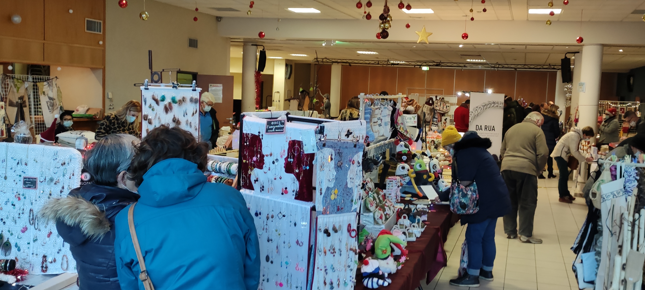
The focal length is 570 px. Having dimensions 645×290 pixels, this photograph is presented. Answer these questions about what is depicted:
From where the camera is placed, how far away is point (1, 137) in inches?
213

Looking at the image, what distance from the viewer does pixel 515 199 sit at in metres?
6.45

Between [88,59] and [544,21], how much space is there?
893 cm

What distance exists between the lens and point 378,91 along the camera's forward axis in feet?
83.1

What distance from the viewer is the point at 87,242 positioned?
2.08 meters

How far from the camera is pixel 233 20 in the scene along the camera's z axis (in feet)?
46.1

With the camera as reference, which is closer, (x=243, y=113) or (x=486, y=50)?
(x=243, y=113)

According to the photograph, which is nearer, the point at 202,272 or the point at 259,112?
the point at 202,272

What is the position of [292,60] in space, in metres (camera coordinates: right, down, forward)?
(-1.30, -3.76, 25.49)

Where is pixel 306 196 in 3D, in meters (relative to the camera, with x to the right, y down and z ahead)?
(-0.07, 0.23, 2.59)

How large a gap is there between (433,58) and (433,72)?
12.2 ft

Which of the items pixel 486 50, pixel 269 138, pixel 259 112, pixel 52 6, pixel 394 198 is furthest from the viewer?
pixel 486 50

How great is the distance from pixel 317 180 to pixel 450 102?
11742mm

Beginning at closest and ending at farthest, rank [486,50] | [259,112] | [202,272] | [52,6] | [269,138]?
[202,272], [269,138], [259,112], [52,6], [486,50]

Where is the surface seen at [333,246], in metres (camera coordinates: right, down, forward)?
(0.05, 0.47, 2.63)

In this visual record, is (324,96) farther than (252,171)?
Yes

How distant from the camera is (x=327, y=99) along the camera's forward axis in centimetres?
1832

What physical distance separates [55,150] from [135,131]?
336cm

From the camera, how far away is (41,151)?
2.83 m

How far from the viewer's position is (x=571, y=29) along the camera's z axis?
1171cm

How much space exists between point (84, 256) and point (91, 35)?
353 inches

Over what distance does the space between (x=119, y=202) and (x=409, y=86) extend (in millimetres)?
23321

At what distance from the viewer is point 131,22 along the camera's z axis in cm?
1108
